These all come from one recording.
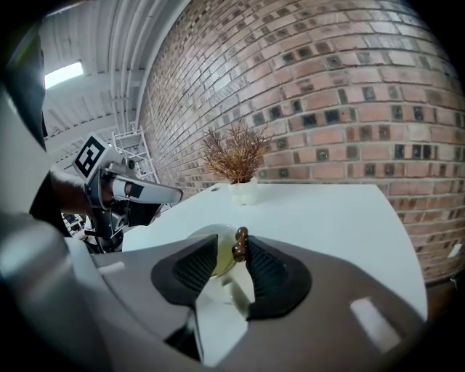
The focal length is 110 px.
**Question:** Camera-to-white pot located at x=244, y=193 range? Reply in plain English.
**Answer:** I'd estimate 34.7 centimetres.

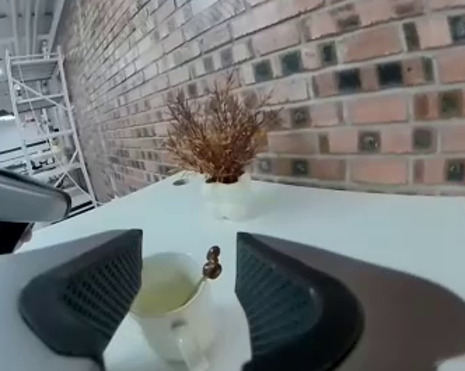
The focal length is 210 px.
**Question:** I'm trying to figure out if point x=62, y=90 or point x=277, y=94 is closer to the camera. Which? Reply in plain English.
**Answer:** Point x=277, y=94.

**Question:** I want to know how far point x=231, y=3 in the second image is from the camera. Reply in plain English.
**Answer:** It's roughly 40.7 centimetres from the lens.

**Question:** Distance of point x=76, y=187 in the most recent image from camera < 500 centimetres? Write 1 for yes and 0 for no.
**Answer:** 1

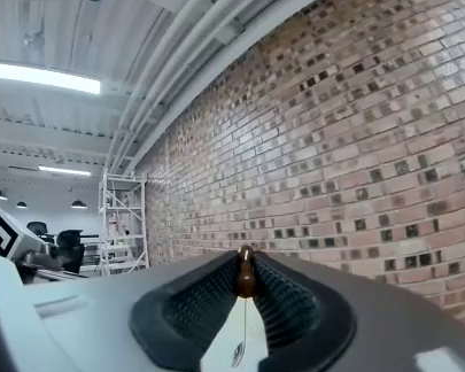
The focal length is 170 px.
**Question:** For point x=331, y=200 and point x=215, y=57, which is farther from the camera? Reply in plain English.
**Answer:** Farther: point x=215, y=57

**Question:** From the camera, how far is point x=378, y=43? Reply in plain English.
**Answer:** Around 47.4 centimetres.

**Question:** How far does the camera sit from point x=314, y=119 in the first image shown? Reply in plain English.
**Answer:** Approximately 28.1 centimetres.

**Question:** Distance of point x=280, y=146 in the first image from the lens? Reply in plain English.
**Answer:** The camera is 39.8 centimetres from point x=280, y=146 in the first image.

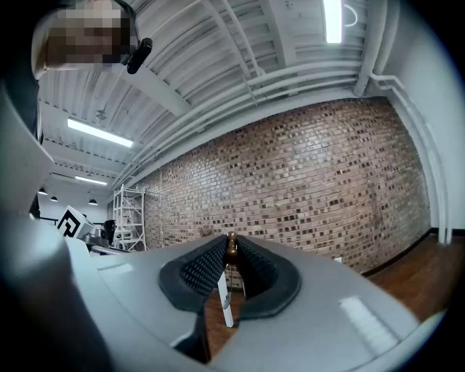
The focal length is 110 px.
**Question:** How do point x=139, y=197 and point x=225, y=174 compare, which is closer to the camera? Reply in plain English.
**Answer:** Point x=225, y=174 is nearer.

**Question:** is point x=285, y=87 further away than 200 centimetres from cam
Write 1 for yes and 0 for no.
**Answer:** 0

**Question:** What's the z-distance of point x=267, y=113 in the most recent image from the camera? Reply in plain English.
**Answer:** I'd estimate 142.9 centimetres.

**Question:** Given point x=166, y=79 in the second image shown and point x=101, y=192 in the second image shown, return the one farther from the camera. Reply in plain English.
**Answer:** Point x=101, y=192 in the second image shown, it's more distant.

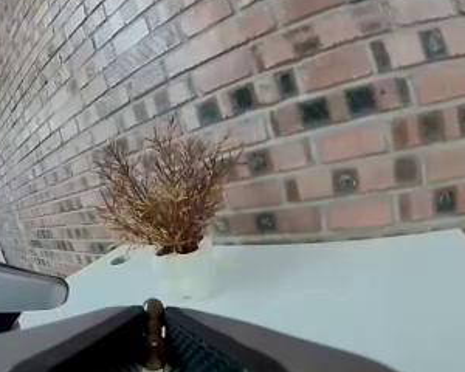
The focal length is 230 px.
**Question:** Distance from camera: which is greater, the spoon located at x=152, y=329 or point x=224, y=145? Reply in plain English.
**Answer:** Point x=224, y=145 lies farther out.

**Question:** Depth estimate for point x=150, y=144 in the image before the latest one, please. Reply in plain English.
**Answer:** That's 181.5 centimetres.

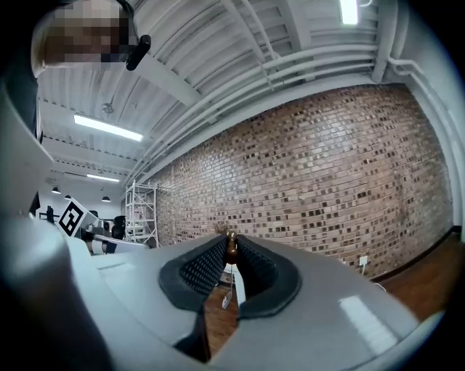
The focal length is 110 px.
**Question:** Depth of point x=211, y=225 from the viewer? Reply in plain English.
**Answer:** About 152.2 centimetres from the camera.

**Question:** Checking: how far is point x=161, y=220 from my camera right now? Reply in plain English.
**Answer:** I'd estimate 232.3 centimetres.

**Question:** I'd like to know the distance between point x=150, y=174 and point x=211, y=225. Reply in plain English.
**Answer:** They're about 299.9 centimetres apart.

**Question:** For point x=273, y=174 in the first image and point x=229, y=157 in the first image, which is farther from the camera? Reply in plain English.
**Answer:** Point x=273, y=174 in the first image lies farther out.

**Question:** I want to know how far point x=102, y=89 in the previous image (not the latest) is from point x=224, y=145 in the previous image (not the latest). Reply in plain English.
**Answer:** 37.5 centimetres or so.

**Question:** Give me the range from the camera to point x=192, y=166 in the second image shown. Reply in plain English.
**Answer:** 40.0 centimetres.

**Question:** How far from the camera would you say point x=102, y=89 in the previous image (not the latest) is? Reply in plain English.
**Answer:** Maybe 53.7 centimetres.

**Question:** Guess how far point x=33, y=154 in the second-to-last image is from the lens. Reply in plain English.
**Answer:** I'd say 76.0 centimetres.

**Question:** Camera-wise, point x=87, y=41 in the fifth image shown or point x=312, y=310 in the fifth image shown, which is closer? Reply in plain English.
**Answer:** Going with point x=312, y=310 in the fifth image shown.

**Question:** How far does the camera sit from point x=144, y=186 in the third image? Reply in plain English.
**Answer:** I'd say 270.8 centimetres.

